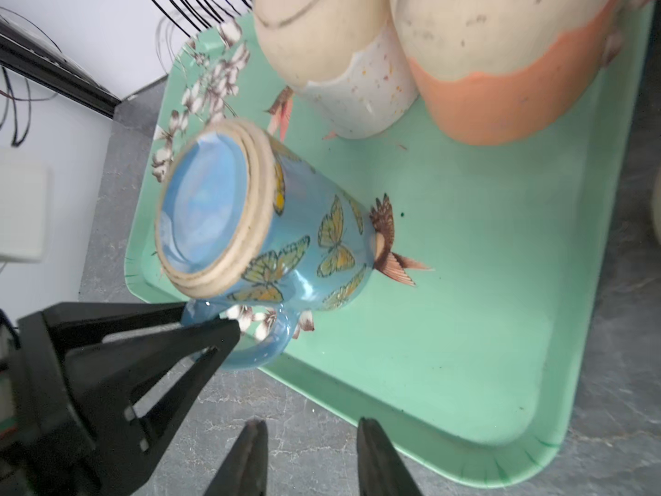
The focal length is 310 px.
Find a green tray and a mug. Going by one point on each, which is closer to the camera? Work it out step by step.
Green tray: pixel (455, 358), depth ≈ 17.9 cm
Mug: pixel (264, 237), depth ≈ 12.7 cm
Comparison: 12.7 < 17.9
Answer: mug
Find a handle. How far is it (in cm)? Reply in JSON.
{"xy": [267, 350], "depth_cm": 20.6}
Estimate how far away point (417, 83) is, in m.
0.160
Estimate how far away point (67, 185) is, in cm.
55.1
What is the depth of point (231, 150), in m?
0.136
